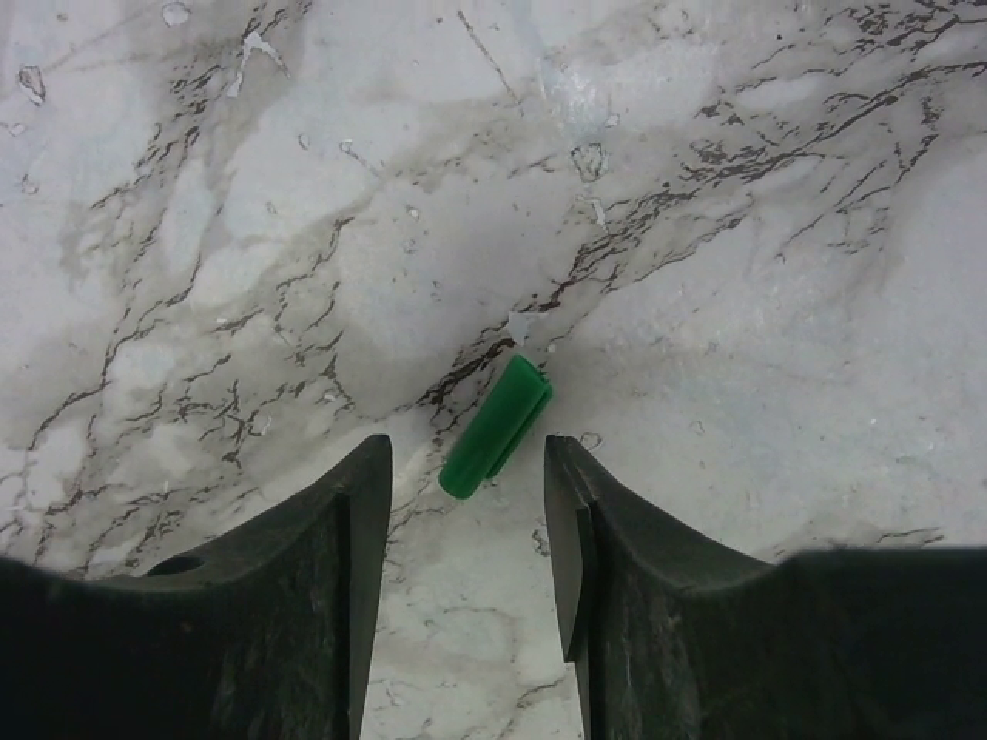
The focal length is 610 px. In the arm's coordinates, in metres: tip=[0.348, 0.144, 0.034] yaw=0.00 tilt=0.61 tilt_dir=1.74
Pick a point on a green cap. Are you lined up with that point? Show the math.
Green cap: pixel (518, 396)
Where the gripper would land if lowered vertically: (474, 432)
Offset right in the picture ≈ 0.012 m
Offset up in the picture ≈ 0.011 m
Picture right, in the arm's axes = (cos(yaw), sin(yaw)) = (cos(0.00), sin(0.00)) = (1.000, 0.000)
Picture up, in the arm's axes = (-sin(yaw), cos(yaw)) = (0.000, 1.000)
Move = offset right * picture right + offset up * picture up = 0.012 * (1.000, 0.000) + 0.011 * (0.000, 1.000) = (0.012, 0.011) m
Goal = tip + move = (0.348, 0.144) + (0.012, 0.011) = (0.360, 0.155) m
Distance to move = sqrt(0.012^2 + 0.011^2) = 0.016 m
Lined up (within 0.02 m)? 0.016 < 0.02, so yes
